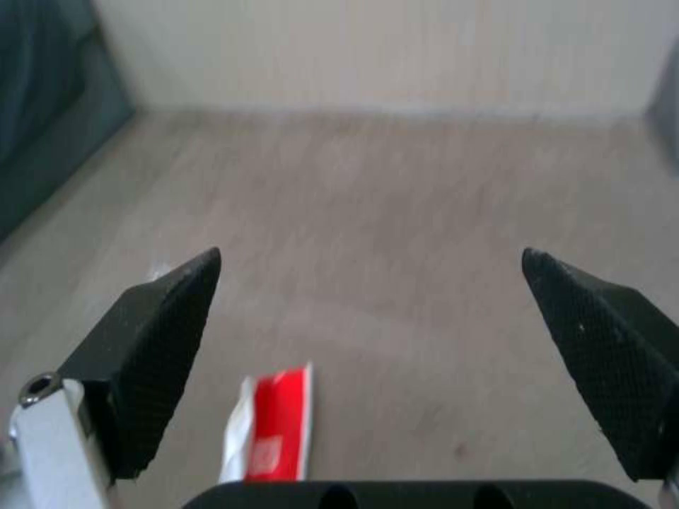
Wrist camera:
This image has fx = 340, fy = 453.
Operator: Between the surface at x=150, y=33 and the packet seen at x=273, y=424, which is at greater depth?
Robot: the surface at x=150, y=33
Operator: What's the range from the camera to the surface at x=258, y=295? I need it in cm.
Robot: 47.4 centimetres
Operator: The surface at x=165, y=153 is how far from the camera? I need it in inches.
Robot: 29.5 inches
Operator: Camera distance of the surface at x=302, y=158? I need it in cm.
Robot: 64.8 centimetres
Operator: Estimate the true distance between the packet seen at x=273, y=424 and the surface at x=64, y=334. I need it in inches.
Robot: 14.1 inches
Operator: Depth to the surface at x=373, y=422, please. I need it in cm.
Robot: 35.1 centimetres
